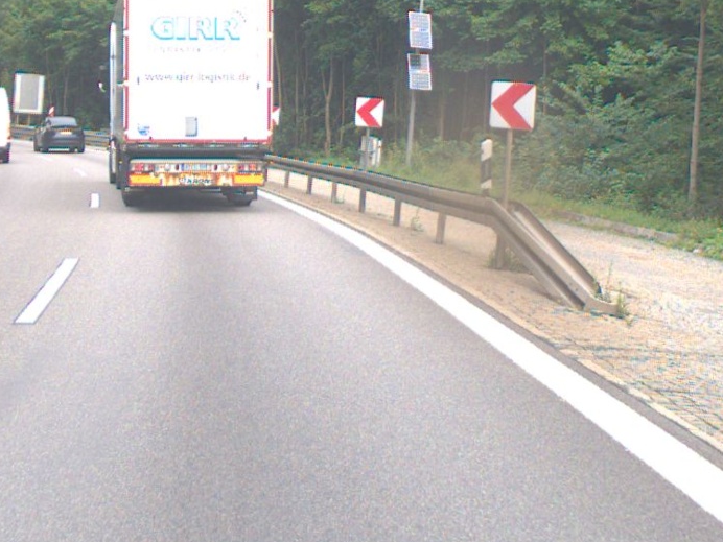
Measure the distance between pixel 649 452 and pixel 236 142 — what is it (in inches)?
796

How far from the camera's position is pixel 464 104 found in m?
72.8

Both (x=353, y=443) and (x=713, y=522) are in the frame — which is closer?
(x=713, y=522)

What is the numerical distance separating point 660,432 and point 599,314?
18.9 feet

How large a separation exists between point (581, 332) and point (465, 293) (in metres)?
2.66

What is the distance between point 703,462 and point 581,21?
198 ft

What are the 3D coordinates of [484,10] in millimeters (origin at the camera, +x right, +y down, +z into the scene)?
(4935, -9935, 67292)

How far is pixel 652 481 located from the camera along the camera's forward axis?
758cm

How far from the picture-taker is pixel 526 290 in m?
16.5

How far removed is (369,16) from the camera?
7775 cm

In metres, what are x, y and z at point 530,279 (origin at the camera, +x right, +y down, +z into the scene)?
(1.79, 0.07, 18.14)

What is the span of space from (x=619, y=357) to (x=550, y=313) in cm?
263

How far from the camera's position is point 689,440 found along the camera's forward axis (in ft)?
27.9

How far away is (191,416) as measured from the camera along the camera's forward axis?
9.13 metres

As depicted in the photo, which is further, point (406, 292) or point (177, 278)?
point (177, 278)

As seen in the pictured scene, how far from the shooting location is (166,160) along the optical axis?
2814cm

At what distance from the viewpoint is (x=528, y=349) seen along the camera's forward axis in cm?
1200

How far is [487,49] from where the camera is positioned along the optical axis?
70187 millimetres

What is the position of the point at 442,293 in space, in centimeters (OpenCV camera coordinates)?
(75, 19, 1583)

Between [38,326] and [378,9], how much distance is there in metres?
57.0

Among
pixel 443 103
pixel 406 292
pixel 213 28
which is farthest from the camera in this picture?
pixel 443 103

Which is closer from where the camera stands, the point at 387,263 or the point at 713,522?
the point at 713,522

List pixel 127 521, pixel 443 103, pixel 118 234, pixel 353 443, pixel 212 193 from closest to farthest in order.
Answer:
pixel 127 521
pixel 353 443
pixel 118 234
pixel 212 193
pixel 443 103
